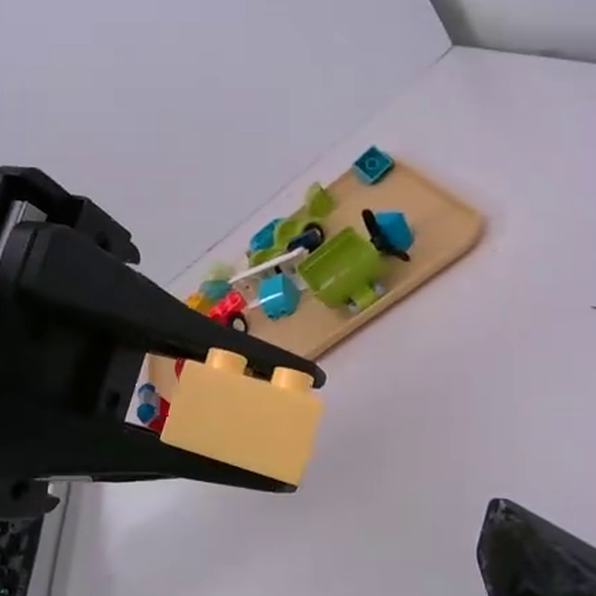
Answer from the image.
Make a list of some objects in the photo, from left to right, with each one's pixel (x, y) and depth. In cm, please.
- blue toy brick: [215, 291]; 65.5 cm
- red toy car: [228, 311]; 59.9 cm
- blue toy brick: [263, 239]; 65.2 cm
- blue toy brick: [278, 295]; 53.9 cm
- green toy vehicle: [347, 270]; 45.3 cm
- blue toy brick: [374, 165]; 60.6 cm
- blue toy brick: [393, 225]; 47.6 cm
- wooden tray: [444, 228]; 47.1 cm

